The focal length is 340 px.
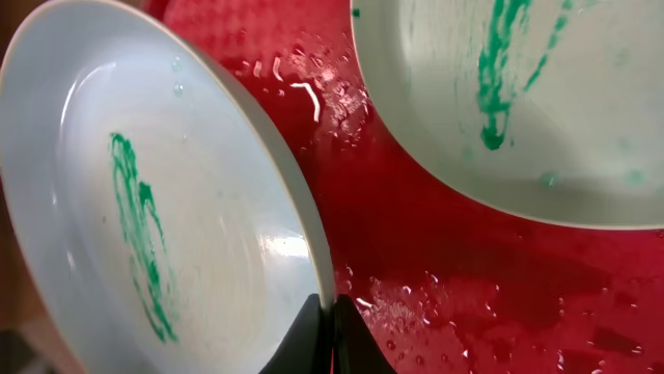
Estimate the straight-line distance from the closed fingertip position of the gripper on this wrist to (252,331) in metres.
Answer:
0.034

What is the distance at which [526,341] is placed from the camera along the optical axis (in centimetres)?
15.2

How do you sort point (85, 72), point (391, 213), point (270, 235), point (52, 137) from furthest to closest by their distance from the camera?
point (391, 213)
point (52, 137)
point (85, 72)
point (270, 235)

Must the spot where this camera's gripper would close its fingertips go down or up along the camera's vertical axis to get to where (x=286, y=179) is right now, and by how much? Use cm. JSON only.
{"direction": "up", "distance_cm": 3.6}

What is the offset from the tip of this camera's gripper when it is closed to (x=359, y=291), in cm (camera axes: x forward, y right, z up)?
(10.6, 1.8, -2.8)

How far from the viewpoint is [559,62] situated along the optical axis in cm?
13.5

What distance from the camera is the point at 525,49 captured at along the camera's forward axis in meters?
0.141

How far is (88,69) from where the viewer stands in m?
0.119

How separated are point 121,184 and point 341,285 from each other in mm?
133

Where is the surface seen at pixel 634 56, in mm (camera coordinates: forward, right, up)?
(123, 112, 47)

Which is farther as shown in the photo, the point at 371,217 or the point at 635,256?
the point at 371,217

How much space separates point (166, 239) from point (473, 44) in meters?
0.155

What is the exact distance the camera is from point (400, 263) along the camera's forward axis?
18.5 centimetres

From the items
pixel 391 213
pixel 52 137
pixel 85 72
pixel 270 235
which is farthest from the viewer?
pixel 391 213

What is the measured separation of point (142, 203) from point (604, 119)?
0.593 ft

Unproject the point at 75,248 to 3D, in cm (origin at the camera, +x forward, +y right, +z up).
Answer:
(15.2, -11.5, -2.9)

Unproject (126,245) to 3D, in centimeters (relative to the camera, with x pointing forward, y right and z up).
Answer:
(13.7, -8.3, -2.5)

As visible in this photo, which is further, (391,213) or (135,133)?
(391,213)

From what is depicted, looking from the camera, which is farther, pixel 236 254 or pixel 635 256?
pixel 635 256

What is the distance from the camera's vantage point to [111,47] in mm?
109

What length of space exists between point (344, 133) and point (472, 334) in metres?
0.125

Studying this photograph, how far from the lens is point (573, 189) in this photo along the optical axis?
0.139m

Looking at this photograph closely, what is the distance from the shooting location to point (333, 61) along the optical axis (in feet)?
0.657

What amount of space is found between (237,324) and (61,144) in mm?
106

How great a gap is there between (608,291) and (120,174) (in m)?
0.198

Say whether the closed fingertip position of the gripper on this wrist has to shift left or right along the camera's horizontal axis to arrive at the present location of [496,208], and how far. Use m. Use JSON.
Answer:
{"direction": "right", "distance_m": 0.073}

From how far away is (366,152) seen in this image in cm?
19.2
